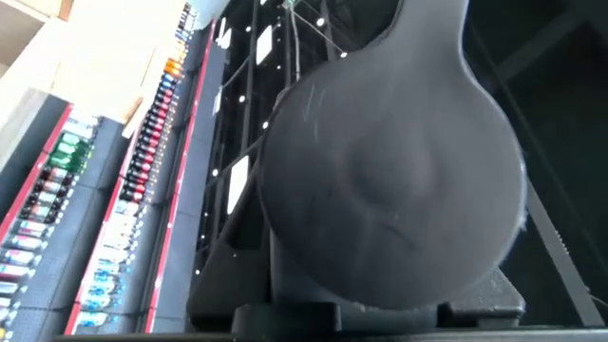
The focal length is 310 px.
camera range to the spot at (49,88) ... 25.0 in
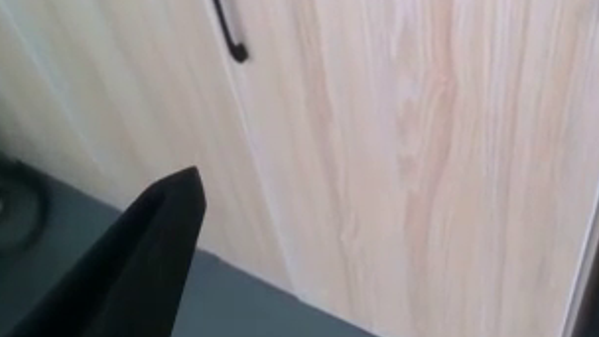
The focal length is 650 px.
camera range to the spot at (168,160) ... 44.6 in
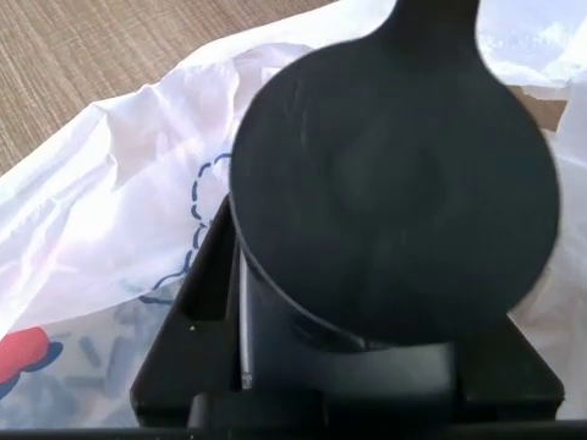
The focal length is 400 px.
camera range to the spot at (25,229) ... 4.7 in
